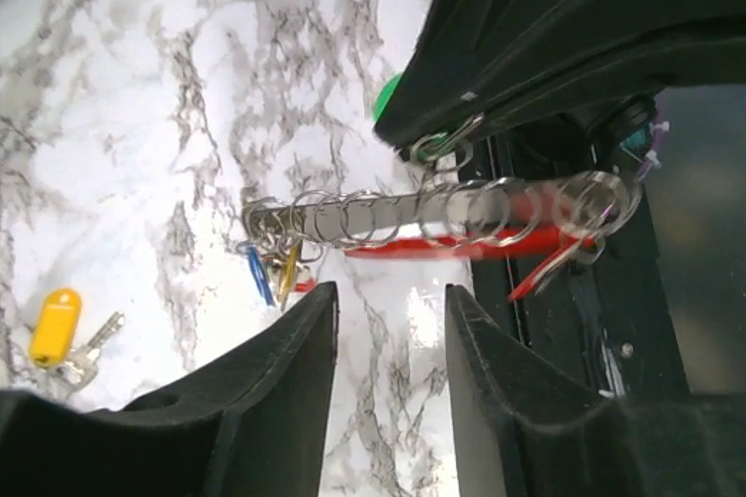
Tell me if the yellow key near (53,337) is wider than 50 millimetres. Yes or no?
no

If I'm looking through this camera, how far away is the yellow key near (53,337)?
The depth is 344 millimetres.

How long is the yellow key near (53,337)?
I'd say 49 millimetres.

